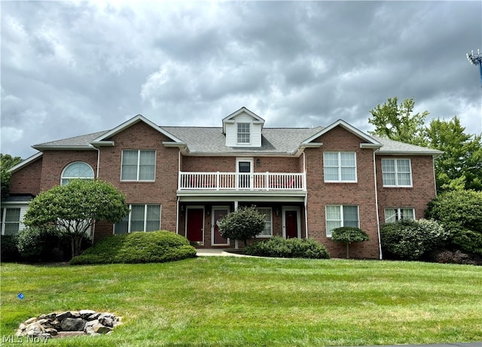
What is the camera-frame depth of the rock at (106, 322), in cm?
734.4
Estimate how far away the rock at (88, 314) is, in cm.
773.0
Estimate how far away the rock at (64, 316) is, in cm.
754.7
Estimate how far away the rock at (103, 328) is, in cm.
693.8
